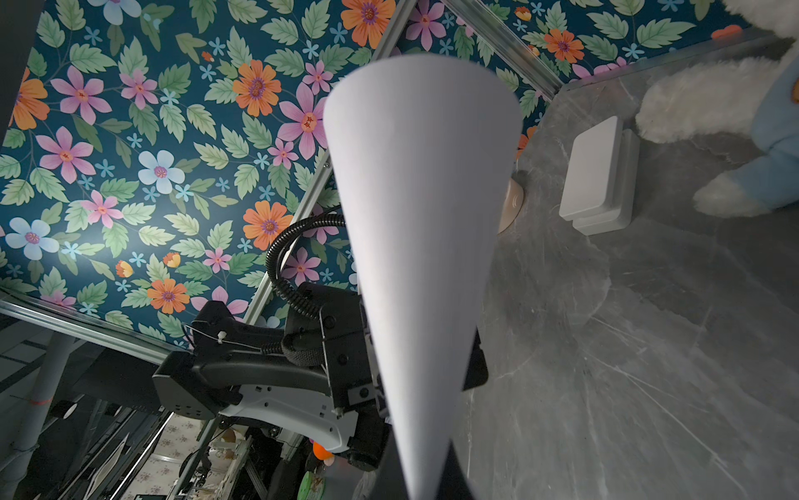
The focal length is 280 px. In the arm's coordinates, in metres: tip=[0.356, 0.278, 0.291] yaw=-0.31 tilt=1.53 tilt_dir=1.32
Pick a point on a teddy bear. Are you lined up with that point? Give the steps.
Teddy bear: at (730, 96)
Going straight down, the gripper lands: below the picture
Gap right in the picture ~ 0.231 m
Gap up in the picture ~ 0.243 m
Picture right, in the arm's axes = (cos(yaw), sin(yaw)) = (cos(-0.31), sin(-0.31)) = (0.952, -0.305)
Picture up, in the arm's axes = (-sin(yaw), cos(yaw)) = (0.305, 0.952)
Move = gap right * picture right + gap up * picture up = 0.231 * (0.952, -0.305) + 0.243 * (0.305, 0.952) = (0.294, 0.161) m
Target = tip + move = (0.356, 0.278) + (0.294, 0.161) = (0.650, 0.439) m
Distance to move = sqrt(0.294**2 + 0.161**2) = 0.335 m
Lined up (within 0.02 m)? 0.335 >= 0.02, so no
